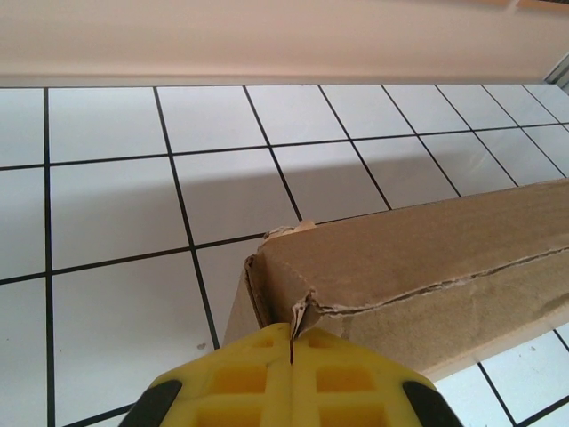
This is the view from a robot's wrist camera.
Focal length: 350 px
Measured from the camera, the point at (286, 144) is 372 millimeters away.
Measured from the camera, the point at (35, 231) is 257 millimeters away.
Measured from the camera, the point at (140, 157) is 317 millimeters away.
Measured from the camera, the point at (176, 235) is 283 millimeters away.
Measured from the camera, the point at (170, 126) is 347 millimeters away.
